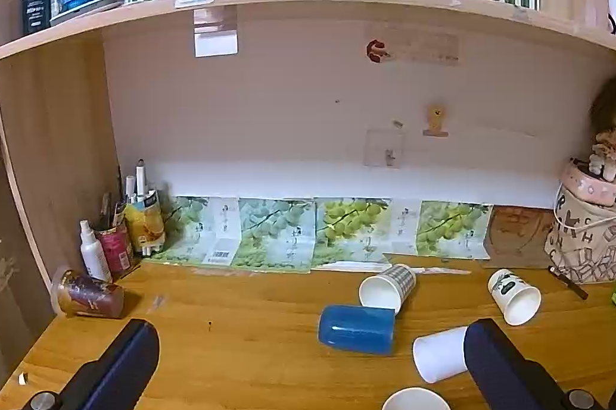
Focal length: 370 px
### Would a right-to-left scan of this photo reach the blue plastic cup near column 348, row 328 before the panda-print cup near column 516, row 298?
no

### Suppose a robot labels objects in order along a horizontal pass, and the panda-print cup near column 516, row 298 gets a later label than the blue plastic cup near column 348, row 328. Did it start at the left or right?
left

